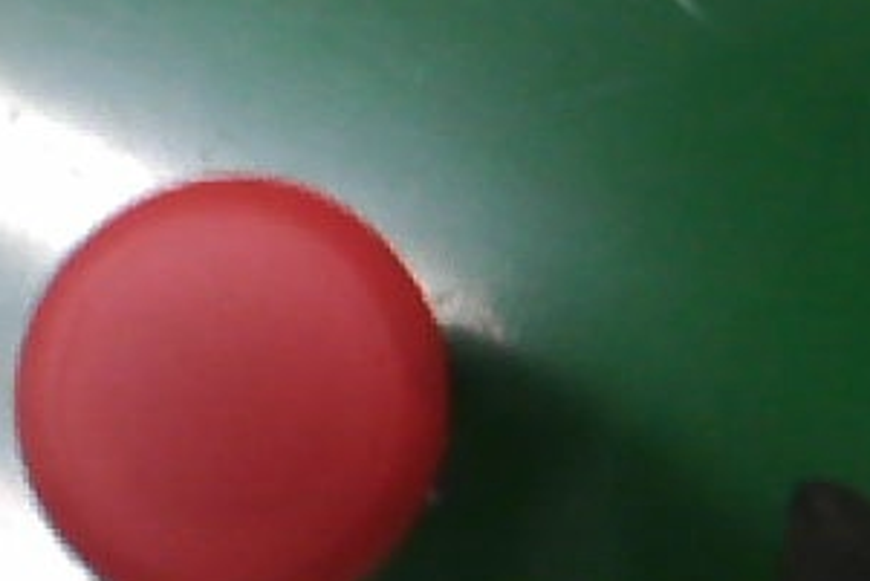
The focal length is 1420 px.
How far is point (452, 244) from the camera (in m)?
0.199
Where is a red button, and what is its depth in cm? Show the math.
Pixel: (232, 374)
Edges: (81, 554), (390, 245)
Size in the image = sqrt((390 - 81)^2 + (554 - 245)^2) = 437 px
Physical size: about 3.2 cm
Depth = focal length * physical size / size in the image = 1420 * 3.2 / 437 = 10.4 cm
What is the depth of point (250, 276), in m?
0.105
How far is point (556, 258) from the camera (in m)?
0.199
